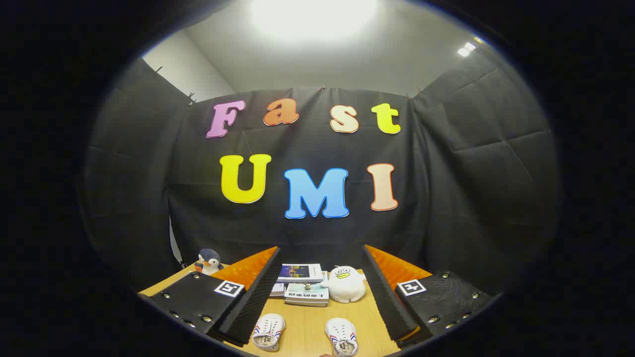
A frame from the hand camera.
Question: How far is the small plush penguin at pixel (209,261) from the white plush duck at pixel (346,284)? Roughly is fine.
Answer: 58 cm

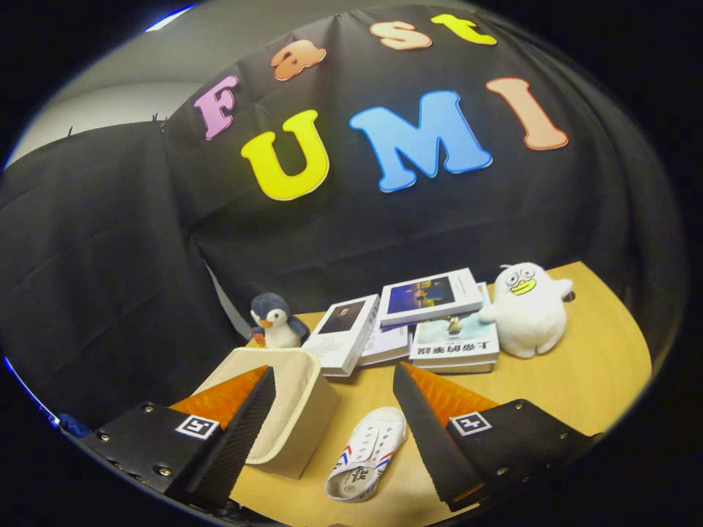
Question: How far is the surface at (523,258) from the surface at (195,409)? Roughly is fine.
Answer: 85 cm

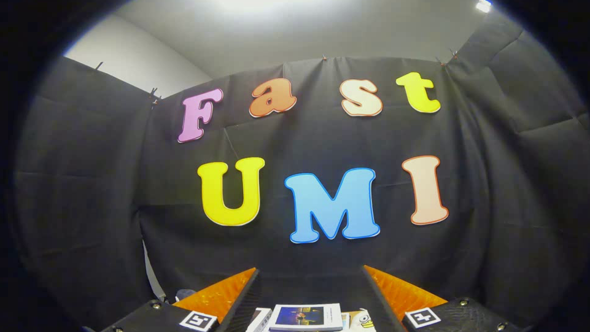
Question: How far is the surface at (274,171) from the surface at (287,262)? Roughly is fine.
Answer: 45 cm

